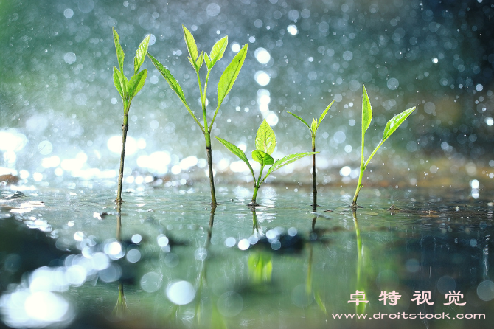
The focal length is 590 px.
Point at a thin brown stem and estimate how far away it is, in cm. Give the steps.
Pixel: (122, 160)
Endpoints: (118, 203), (125, 116)
Size in the image = √((125 − 118)² + (203 − 116)²) = 87 px
Actual size ≈ 6.5 cm
Distance = focal length × actual size / size in the image = 590 × 6.5 / 87 = 44.1 cm
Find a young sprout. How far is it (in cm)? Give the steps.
Pixel: (221, 85)
Endpoints: (184, 26), (214, 206)
Size in the image = √((214 − 184)² + (206 − 26)²) = 182 px
Actual size ≈ 13.3 cm
Distance = focal length × actual size / size in the image = 590 × 13.3 / 182 = 43.1 cm
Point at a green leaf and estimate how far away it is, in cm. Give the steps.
Pixel: (230, 74)
Endpoints: (217, 107), (246, 43)
Size in the image = √((246 − 217)² + (107 − 43)²) = 70 px
Actual size ≈ 5.0 cm
Distance = focal length × actual size / size in the image = 590 × 5.0 / 70 = 42.1 cm
